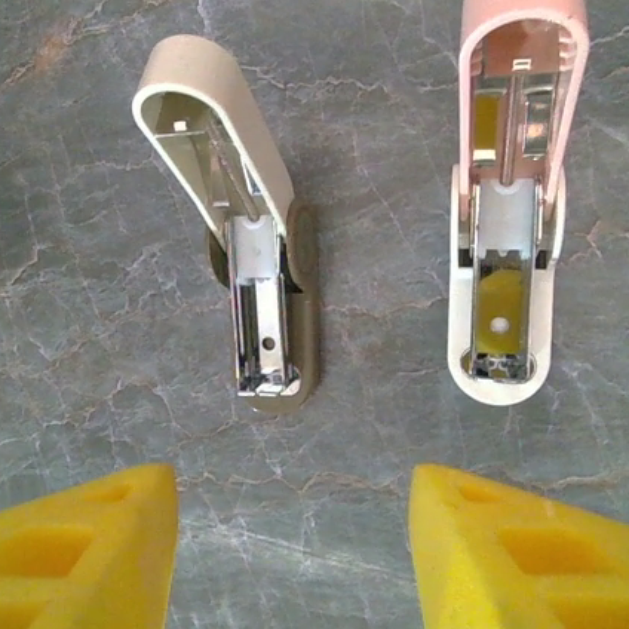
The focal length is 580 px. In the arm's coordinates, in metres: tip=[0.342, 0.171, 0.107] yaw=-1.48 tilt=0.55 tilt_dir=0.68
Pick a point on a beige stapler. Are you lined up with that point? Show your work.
Beige stapler: pixel (242, 279)
Going straight down, the gripper lands at: (389, 388)
Gap right in the image ≈ -0.039 m
Gap up in the image ≈ 0.034 m
Image right, in the arm's axes = (cos(yaw), sin(yaw)) = (cos(-1.48), sin(-1.48)) = (0.091, -0.996)
Image up, in the arm's axes = (-sin(yaw), cos(yaw)) = (0.996, 0.091)
Move = gap right * image right + gap up * image up = -0.039 * (0.091, -0.996) + 0.034 * (0.996, 0.091) = (0.030, 0.042) m
Goal = tip + move = (0.342, 0.171) + (0.030, 0.042) = (0.372, 0.213) m
Length of the move = sqrt(0.030^2 + 0.042^2) = 0.052 m
Lined up (within 0.02 m)? 0.052 >= 0.02, so no
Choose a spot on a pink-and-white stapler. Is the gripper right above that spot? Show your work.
Pink-and-white stapler: pixel (509, 220)
Going straight down, the gripper lands at: (389, 388)
Gap right in the image ≈ 0.035 m
Gap up in the image ≈ 0.049 m
Image right, in the arm's axes = (cos(yaw), sin(yaw)) = (cos(-1.48), sin(-1.48)) = (0.091, -0.996)
Image up, in the arm's axes = (-sin(yaw), cos(yaw)) = (0.996, 0.091)
Move = gap right * image right + gap up * image up = 0.035 * (0.091, -0.996) + 0.049 * (0.996, 0.091) = (0.052, -0.030) m
Goal = tip + move = (0.342, 0.171) + (0.052, -0.030) = (0.394, 0.141) m
Length of the move = sqrt(0.052^2 + (-0.030)^2) = 0.060 m
Lined up (within 0.02 m)? 0.060 >= 0.02, so no
